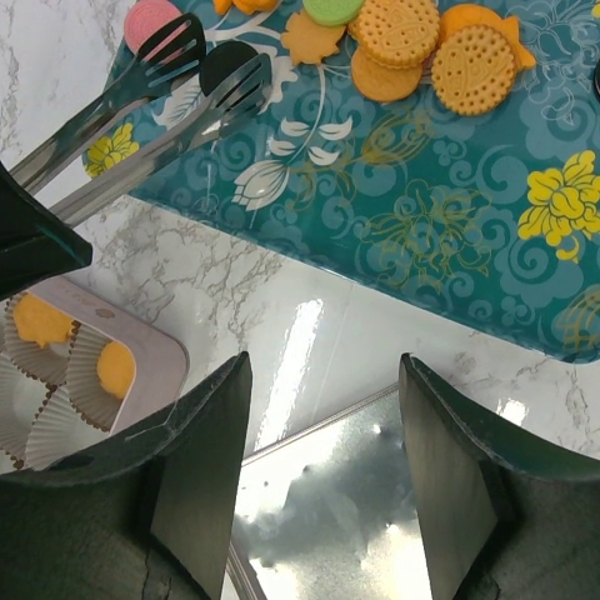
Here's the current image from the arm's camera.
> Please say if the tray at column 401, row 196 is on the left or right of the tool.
Right.
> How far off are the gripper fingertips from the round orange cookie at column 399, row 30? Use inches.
Approximately 8.8 inches.
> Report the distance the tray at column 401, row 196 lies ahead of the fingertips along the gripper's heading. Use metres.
Approximately 0.168 metres.
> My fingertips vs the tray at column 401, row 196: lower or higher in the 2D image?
Lower.
